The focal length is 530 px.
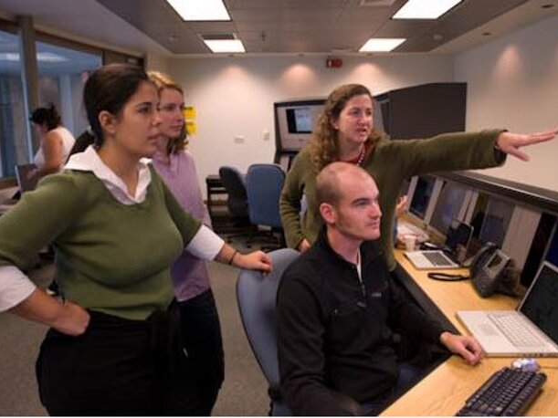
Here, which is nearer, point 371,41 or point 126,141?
point 126,141

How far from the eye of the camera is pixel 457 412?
46.1 inches

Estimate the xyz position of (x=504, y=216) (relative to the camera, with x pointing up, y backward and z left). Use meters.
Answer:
(-0.03, -2.27, -0.98)

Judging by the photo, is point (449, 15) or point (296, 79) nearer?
point (449, 15)

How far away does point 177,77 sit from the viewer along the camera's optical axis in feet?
26.8

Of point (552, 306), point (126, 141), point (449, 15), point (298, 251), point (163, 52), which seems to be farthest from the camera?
point (163, 52)

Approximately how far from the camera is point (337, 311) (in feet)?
4.66

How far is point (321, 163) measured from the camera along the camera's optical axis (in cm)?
212

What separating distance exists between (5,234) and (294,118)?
4.81 metres

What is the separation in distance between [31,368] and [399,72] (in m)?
6.76

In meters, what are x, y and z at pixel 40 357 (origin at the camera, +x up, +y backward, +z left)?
(-0.35, -1.26, 0.57)

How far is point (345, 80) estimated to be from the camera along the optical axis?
8161 mm

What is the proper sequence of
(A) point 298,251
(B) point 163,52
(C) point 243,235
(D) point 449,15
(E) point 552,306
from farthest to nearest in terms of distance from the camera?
(B) point 163,52
(C) point 243,235
(D) point 449,15
(A) point 298,251
(E) point 552,306

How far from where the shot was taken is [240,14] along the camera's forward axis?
5.09 metres

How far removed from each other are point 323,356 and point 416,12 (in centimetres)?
458

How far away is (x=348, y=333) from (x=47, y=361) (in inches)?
29.6

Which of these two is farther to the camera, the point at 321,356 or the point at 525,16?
the point at 525,16

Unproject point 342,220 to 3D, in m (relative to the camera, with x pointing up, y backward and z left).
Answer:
(-0.03, -1.45, -0.18)

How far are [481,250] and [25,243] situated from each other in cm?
176

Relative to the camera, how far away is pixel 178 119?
5.90 ft

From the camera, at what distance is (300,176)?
230 centimetres

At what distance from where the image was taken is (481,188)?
8.05 feet

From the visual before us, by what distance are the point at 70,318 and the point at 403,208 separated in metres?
2.34
